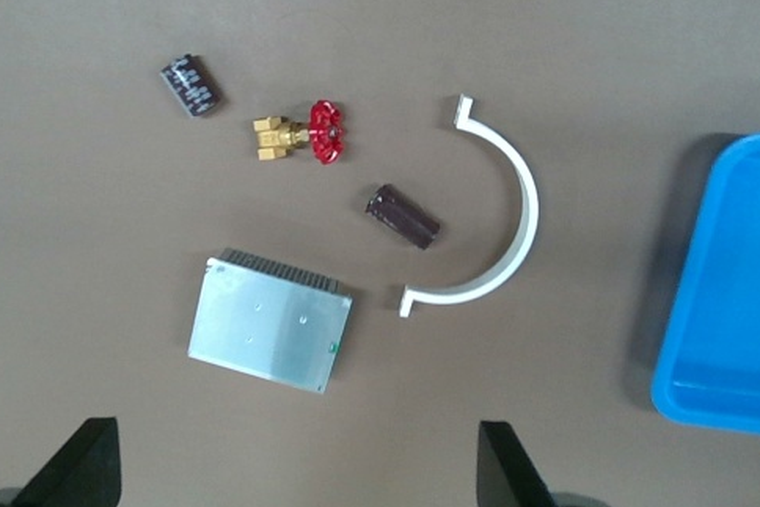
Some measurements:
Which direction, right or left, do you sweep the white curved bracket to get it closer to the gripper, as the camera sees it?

Left.

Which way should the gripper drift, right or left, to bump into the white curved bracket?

Right.

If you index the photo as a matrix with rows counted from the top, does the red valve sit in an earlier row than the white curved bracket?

Yes.

